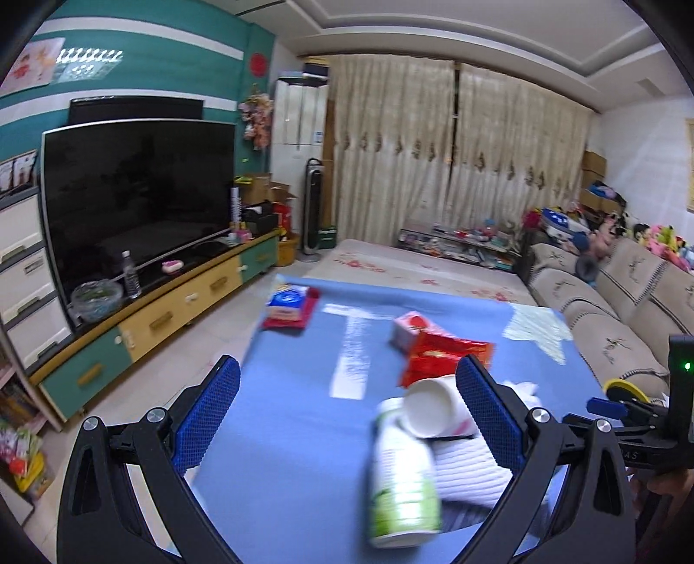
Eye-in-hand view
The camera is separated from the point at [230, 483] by 0.179 metres.
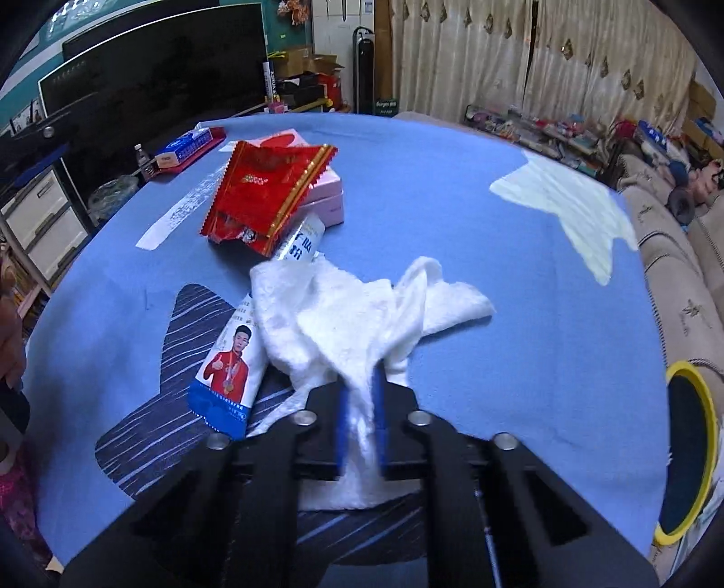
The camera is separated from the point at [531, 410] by 0.115 metres.
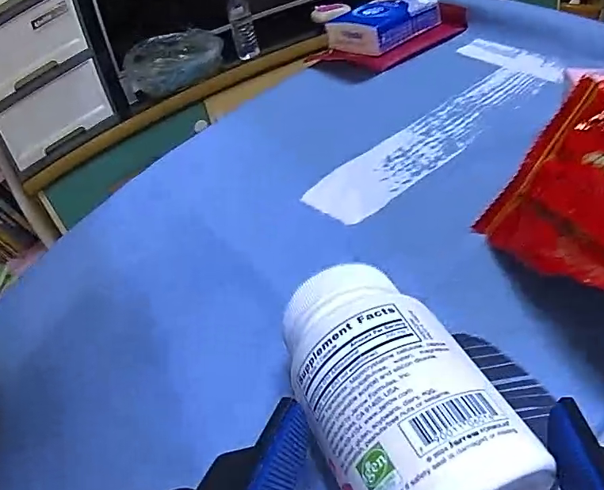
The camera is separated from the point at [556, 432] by 0.093 metres.
